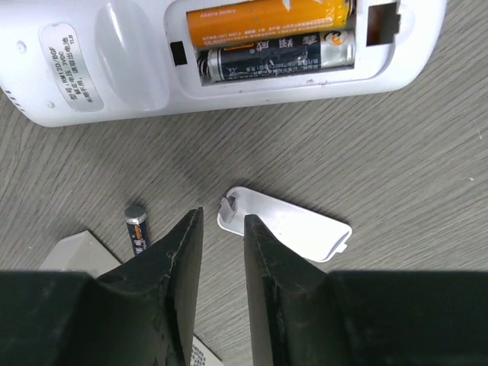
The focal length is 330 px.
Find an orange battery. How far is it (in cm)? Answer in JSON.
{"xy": [257, 19], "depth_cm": 8.9}
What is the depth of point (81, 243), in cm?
17.1
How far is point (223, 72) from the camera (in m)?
0.099
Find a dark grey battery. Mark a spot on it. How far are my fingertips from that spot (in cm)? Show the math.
Where the fingertips would meet: at (222, 221), depth ≈ 14.9 cm
Dark grey battery: at (316, 51), depth ≈ 9.3 cm
Forward = object depth − fingertip depth = 9.3 − 14.9 = -5.6 cm
Right of the fingertips ≈ 2.8 cm
Down from the fingertips ≈ -5.4 cm
Straight-line distance = √(forward² + right² + down²) = √((-5.6)² + 2.8² + (-5.4)²) = 8.3 cm
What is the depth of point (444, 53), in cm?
10.7
